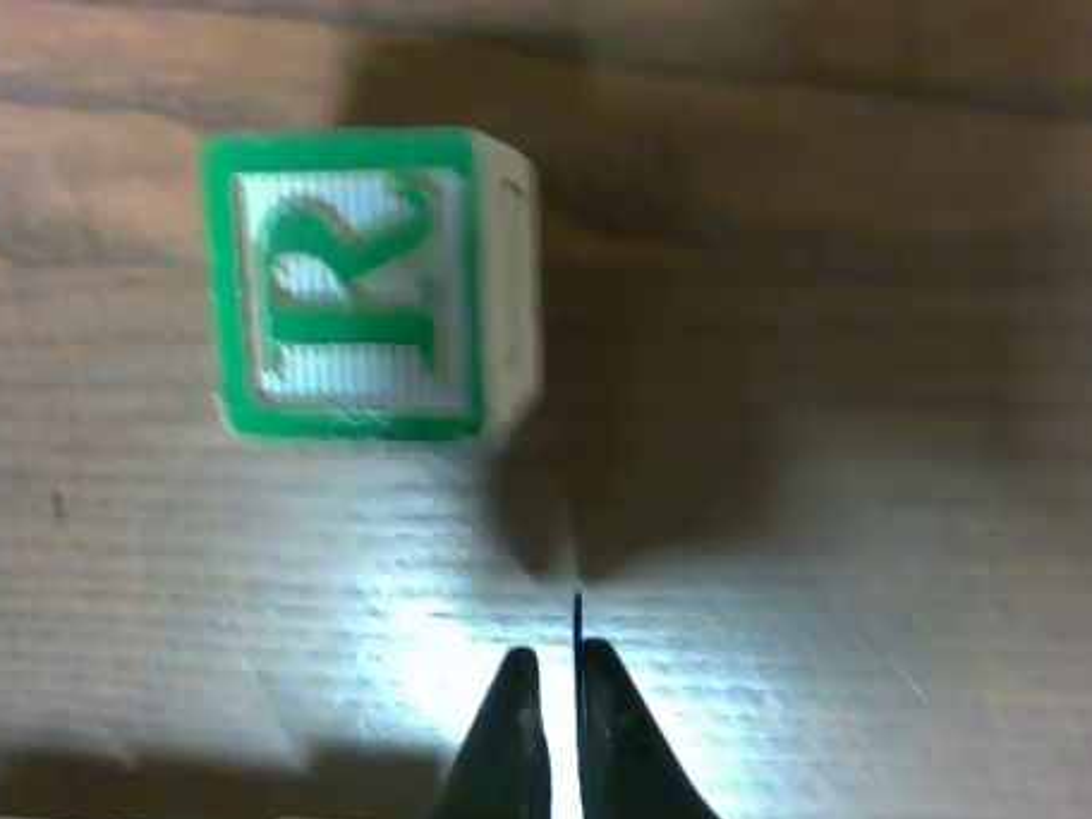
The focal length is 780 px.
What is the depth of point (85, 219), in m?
0.11
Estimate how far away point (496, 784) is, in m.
0.06
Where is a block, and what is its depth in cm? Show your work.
Position in the image: (369, 219)
Opposite edges: (367, 129), (375, 438)
Size in pixels = √((375 - 367)² + (438 - 129)²) = 309 px
Actual size ≈ 2.9 cm
Depth = focal length × actual size / size in pixels = 780 × 2.9 / 309 = 7.3 cm
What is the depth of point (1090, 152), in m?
0.09
